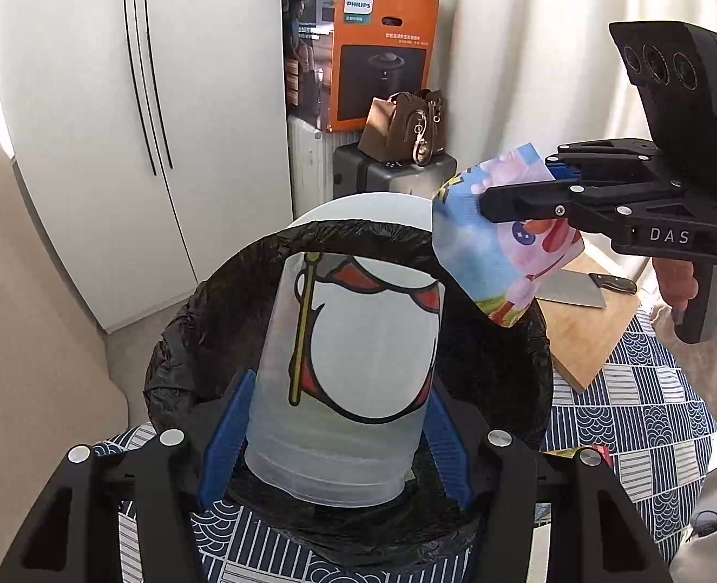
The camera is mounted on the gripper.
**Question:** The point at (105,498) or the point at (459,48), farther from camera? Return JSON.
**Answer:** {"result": "point at (459,48)"}

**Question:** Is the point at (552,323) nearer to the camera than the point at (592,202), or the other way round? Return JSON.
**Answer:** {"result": "point at (592,202)"}

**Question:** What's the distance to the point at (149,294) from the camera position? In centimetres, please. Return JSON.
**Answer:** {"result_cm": 121.4}

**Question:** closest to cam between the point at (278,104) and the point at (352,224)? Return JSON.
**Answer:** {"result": "point at (352,224)"}

